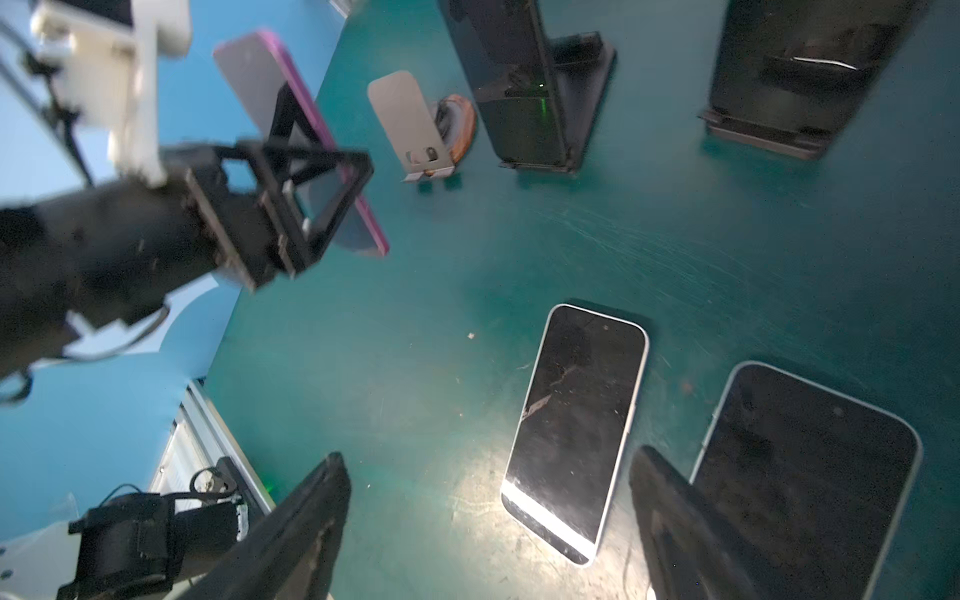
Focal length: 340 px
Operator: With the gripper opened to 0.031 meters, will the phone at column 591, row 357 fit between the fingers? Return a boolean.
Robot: False
